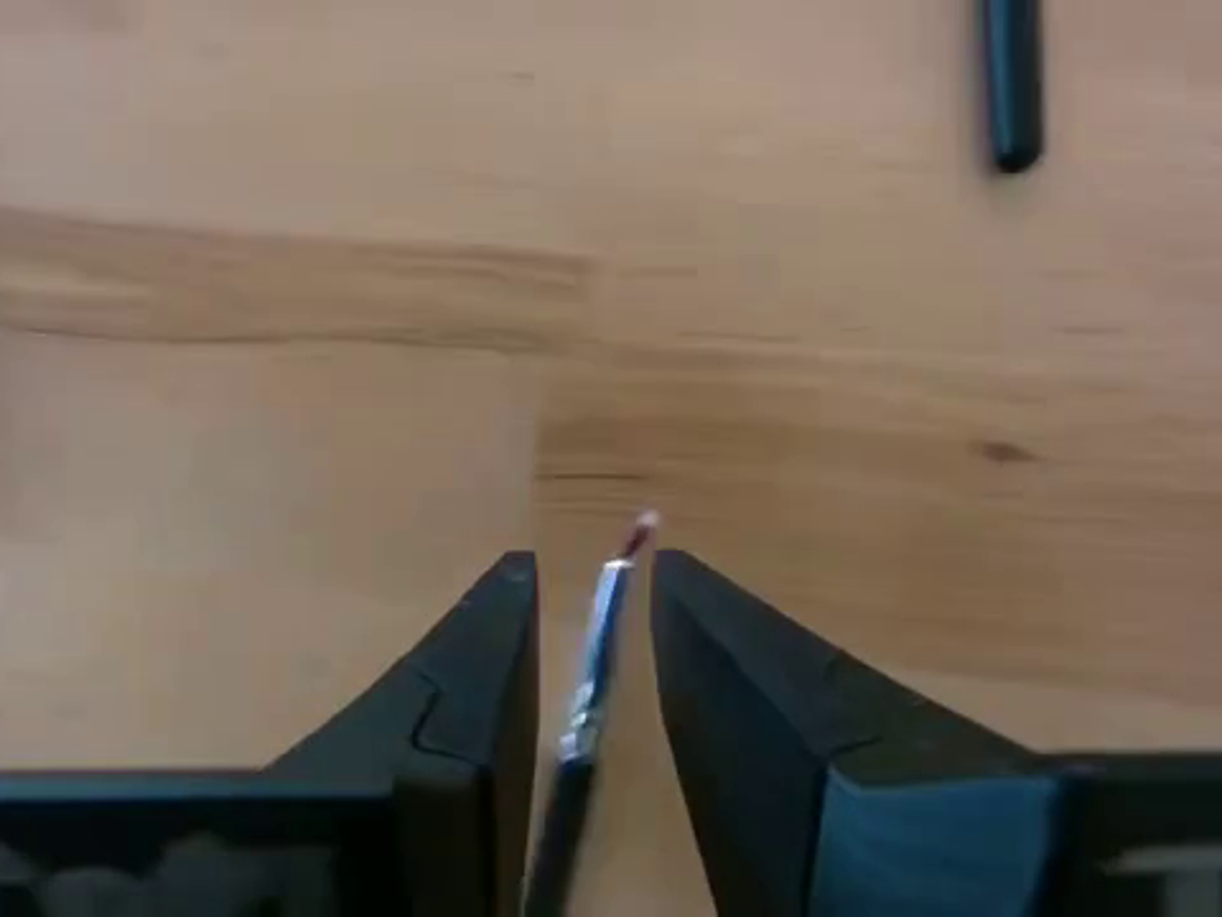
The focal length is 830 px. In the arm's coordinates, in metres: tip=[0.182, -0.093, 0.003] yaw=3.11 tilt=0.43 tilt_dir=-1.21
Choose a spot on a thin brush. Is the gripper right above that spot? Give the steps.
Thin brush: at (599, 640)
Where the gripper would land: (619, 576)
Error right in the image ≈ -0.003 m
Error up in the image ≈ -0.010 m
Image right, in the arm's axes = (cos(yaw), sin(yaw)) = (cos(3.11), sin(3.11)) = (-1.000, 0.032)
Image up, in the arm's axes = (-sin(yaw), cos(yaw)) = (-0.032, -1.000)
Move = error right * image right + error up * image up = -0.003 * (-1.000, 0.032) + (-0.010) * (-0.032, -1.000) = (0.003, 0.010) m
Target = tip + move = (0.182, -0.093) + (0.003, 0.010) = (0.185, -0.083) m
Distance to move = sqrt(0.003^2 + 0.010^2) = 0.010 m
Lined up (within 0.02 m)? 0.010 < 0.02, so yes
